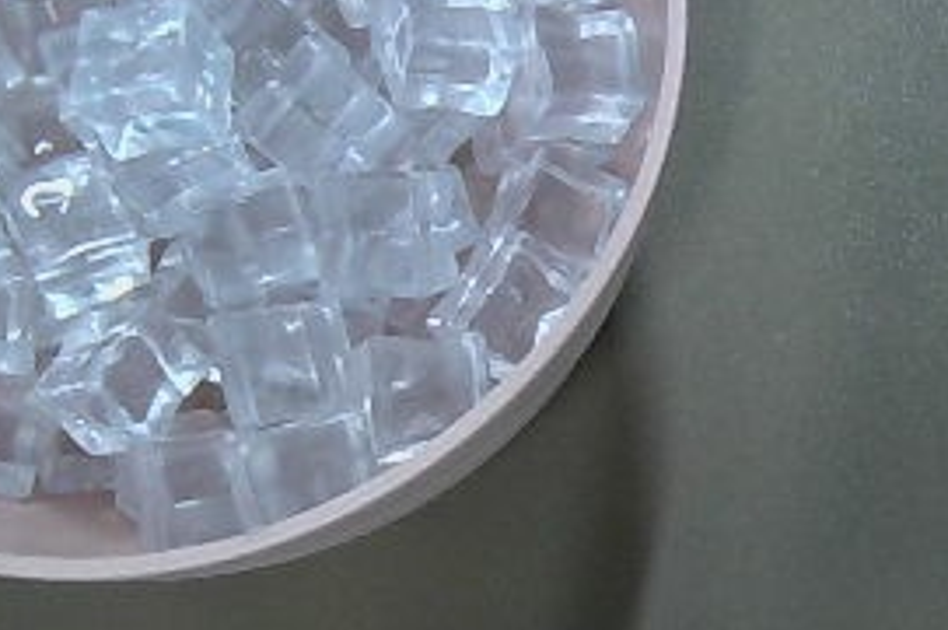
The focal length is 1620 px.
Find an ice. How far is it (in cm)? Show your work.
Position in the image: (152, 82)
Opposite edges: (71, 78), (232, 78)
Size in pixels = 232 - 71 = 161 px
Real size ≈ 3.0 cm
Depth = focal length * real size / size in pixels = 1620 * 3.0 / 161 = 30.2 cm
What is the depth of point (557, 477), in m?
0.367
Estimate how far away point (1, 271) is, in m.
0.322
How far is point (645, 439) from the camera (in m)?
0.368
